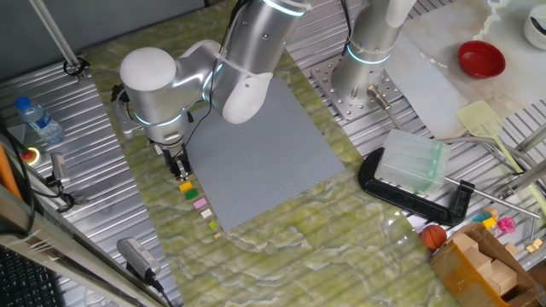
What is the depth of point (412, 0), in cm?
91.1
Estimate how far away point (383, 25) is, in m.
0.960
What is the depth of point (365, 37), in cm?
101.2
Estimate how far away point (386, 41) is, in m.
1.011
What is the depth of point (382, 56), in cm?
106.5
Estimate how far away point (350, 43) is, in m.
1.078
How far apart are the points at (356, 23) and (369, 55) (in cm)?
9.1
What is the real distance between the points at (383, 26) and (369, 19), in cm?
3.8
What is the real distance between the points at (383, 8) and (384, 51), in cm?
15.5
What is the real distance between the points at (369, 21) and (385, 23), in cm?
4.0
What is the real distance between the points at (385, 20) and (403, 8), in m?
0.050
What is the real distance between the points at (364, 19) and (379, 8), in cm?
6.5
